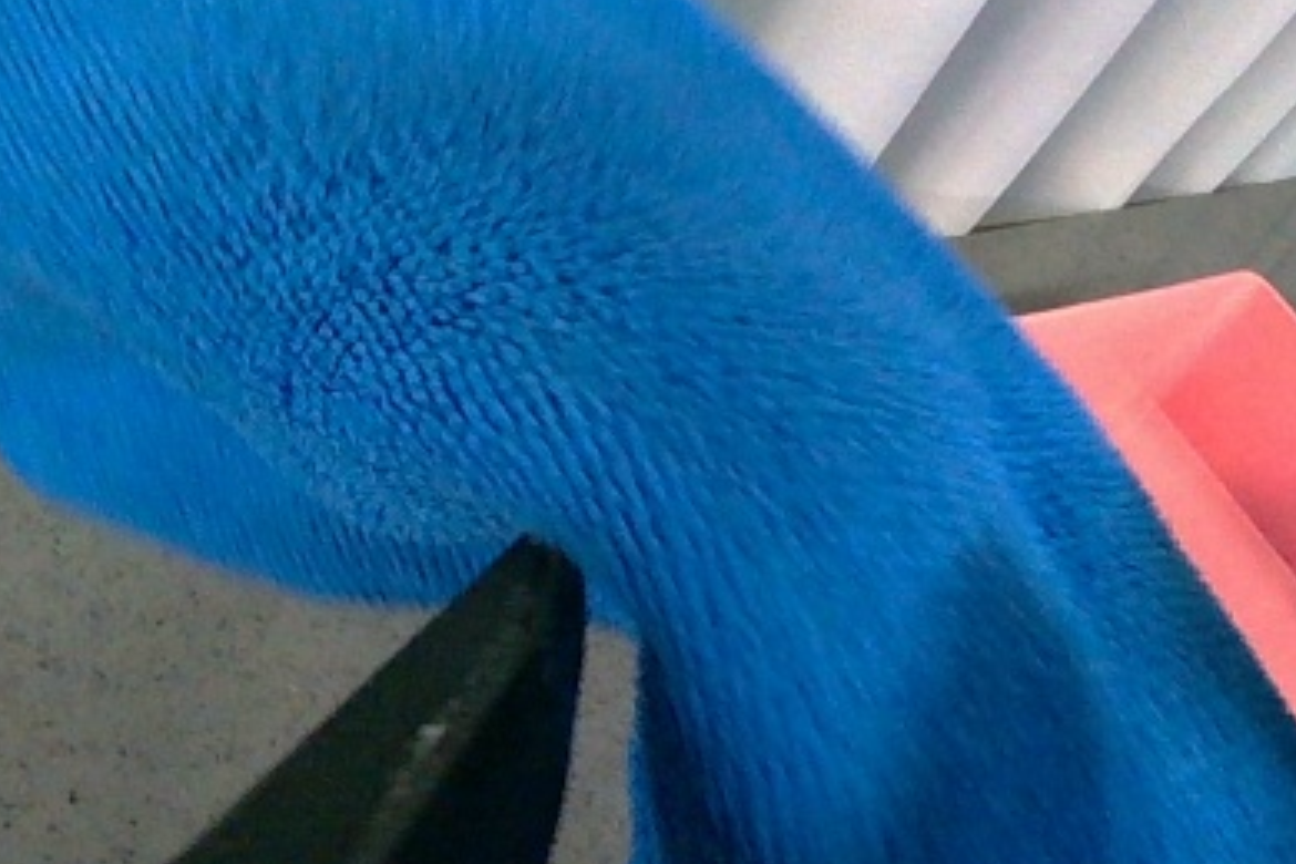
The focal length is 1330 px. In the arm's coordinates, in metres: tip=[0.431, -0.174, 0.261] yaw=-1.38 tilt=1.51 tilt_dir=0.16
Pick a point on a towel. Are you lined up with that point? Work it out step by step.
Towel: pixel (596, 380)
Going straight down, the gripper lands at: (934, 581)
Gap right in the picture ~ -0.029 m
Gap up in the picture ~ 0.010 m
Picture right, in the arm's axes = (cos(yaw), sin(yaw)) = (cos(-1.38), sin(-1.38)) = (0.190, -0.982)
Picture up, in the arm's axes = (-sin(yaw), cos(yaw)) = (0.982, 0.190)
Move = gap right * picture right + gap up * picture up = -0.029 * (0.190, -0.982) + 0.010 * (0.982, 0.190) = (0.004, 0.030) m
Target = tip + move = (0.431, -0.174) + (0.004, 0.030) = (0.435, -0.144) m
Length of the move = sqrt(0.004**2 + 0.030**2) = 0.030 m
Lined up (within 0.02 m)? 0.030 >= 0.02, so no
